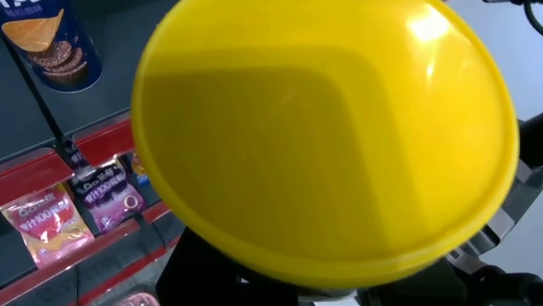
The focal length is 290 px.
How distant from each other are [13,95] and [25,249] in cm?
46.0

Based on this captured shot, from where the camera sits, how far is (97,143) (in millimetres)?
319

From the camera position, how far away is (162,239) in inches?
40.57

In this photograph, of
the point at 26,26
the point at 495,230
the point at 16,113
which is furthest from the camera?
the point at 495,230

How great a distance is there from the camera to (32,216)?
1.971 ft

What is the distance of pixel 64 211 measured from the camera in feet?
2.034

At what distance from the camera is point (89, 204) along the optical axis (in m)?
0.647

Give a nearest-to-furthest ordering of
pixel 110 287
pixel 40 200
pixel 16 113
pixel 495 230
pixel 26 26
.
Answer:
pixel 26 26 → pixel 16 113 → pixel 495 230 → pixel 40 200 → pixel 110 287

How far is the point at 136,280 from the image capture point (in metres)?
0.993

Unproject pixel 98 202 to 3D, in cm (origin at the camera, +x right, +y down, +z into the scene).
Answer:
(-38.9, 11.3, 65.1)

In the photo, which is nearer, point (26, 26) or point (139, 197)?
point (26, 26)

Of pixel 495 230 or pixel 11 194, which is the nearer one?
pixel 11 194

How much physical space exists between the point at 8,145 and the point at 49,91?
7.0 centimetres

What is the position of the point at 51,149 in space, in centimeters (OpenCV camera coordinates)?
(-22.6, -0.3, 29.8)

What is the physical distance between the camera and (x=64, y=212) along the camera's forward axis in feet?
2.034

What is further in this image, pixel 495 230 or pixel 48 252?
pixel 48 252

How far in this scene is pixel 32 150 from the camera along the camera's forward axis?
0.294 meters

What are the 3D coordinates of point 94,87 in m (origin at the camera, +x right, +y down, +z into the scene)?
(-0.201, -0.075, 0.330)

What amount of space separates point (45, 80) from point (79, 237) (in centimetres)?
45.4

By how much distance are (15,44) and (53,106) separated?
2.85 inches

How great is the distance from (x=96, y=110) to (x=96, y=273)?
33.58 inches

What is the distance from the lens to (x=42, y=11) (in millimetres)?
238

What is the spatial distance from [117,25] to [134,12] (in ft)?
0.098
